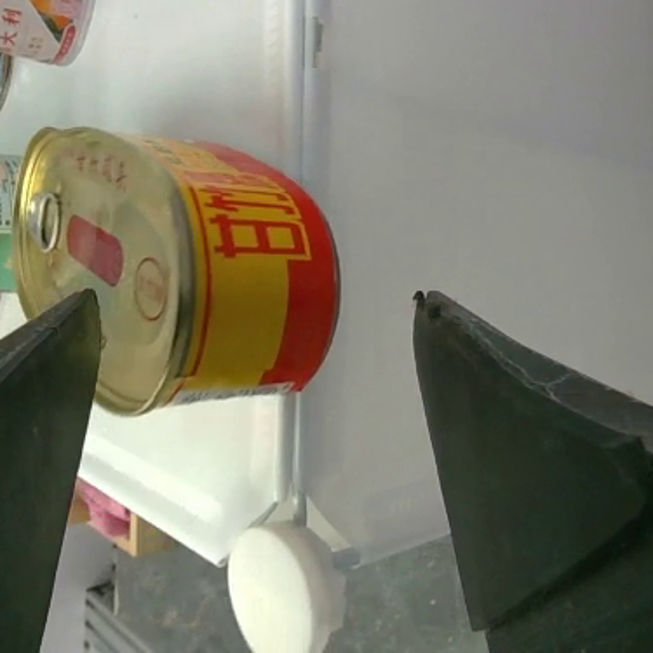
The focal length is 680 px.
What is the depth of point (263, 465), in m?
0.19
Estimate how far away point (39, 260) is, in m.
0.24
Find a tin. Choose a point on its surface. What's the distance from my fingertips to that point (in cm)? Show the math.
Where the fingertips would meet: pixel (254, 314), depth ≈ 14.9 cm
Tin: pixel (202, 251), depth ≈ 14.5 cm
Forward = object depth - fingertip depth = 14.5 - 14.9 = -0.4 cm
Right of the fingertips ≈ -1.1 cm
Down from the fingertips ≈ -1.4 cm
Distance = √(forward² + right² + down²) = √((-0.4)² + (-1.1)² + (-1.4)²) = 1.8 cm
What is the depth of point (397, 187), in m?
0.21
